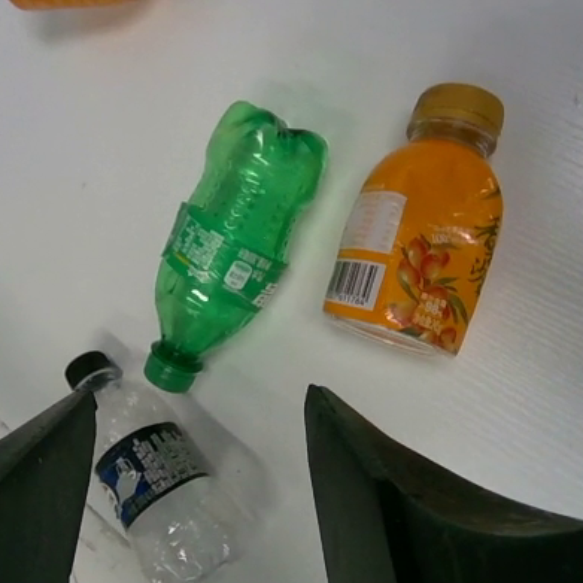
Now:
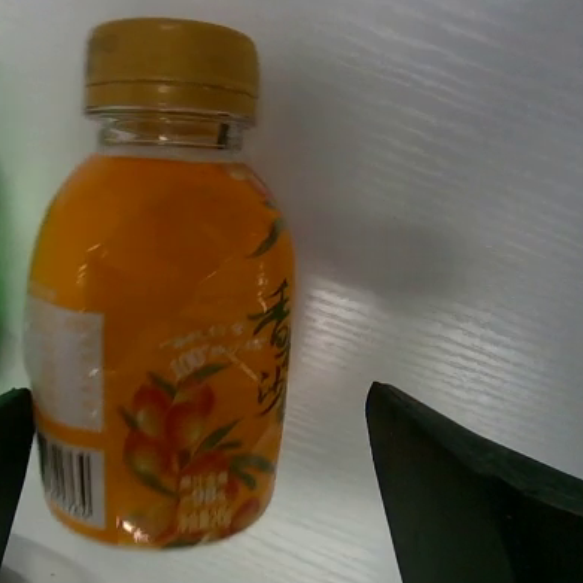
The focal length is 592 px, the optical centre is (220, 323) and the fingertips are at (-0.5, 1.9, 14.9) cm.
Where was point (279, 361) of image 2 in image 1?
[486, 257]
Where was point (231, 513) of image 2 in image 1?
[442, 328]
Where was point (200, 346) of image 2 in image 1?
[449, 231]
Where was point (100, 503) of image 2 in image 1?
[375, 294]
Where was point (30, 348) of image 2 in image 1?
[356, 216]
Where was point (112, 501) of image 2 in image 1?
[383, 293]
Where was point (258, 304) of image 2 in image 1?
[482, 222]
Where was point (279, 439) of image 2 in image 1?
[475, 305]
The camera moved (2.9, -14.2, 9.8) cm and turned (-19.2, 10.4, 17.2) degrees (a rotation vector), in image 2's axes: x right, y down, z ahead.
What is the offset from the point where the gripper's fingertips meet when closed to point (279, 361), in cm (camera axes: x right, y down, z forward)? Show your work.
In image 1: (486, 257)
Lens distortion: small
Without the rotation = (486, 257) rotated by (19.2, -10.4, -17.2) degrees = (326, -14)
Disparity in y = -14 - 361 = -375 px
Pixels from centre = -14 - 323 = -337 px
Depth = (focal length * move down - pixels from centre * move ahead) / disparity = (592 * (-14.2) - (-337) * 9.8) / (-375) = (-8406.4 - (-3302.6)) / (-375) = -5103.8 / (-375) = 13.6 cm
Right of the camera = (x - centre x) * depth / focal length = (279 - 220) * 13.6 / 592 = 1.4 cm
Down from the camera = (y - centre y) * depth / focal length = (361 - 323) * 13.6 / 592 = 0.9 cm
Offset = (right, down, depth) - fingertips = (1.4, 0.9, 13.6) - (-0.5, 1.9, 14.9) = (1.9, -1.0, -1.3) cm
Would closing now pinch that exact spot? maybe
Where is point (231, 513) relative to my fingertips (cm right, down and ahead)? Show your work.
In image 1: (442, 328)
Lens distortion: small
Without the rotation = (442, 328) rotated by (19.2, -10.4, -17.2) degrees = (299, 77)
Disparity in y = 77 - 513 = -436 px
Pixels from centre = 77 - 323 = -246 px
Depth = (focal length * move down - pixels from centre * move ahead) / disparity = (592 * (-14.2) - (-246) * 9.8) / (-436) = (-8406.4 - (-2410.8)) / (-436) = -5995.6 / (-436) = 13.8 cm
Right of the camera = (x - centre x) * depth / focal length = (231 - 220) * 13.8 / 592 = 0.3 cm
Down from the camera = (y - centre y) * depth / focal length = (513 - 323) * 13.8 / 592 = 4.4 cm
Offset = (right, down, depth) - fingertips = (0.3, 4.4, 13.8) - (-0.5, 1.9, 14.9) = (0.8, 2.5, -1.1) cm
Would closing now pinch that exact spot? maybe
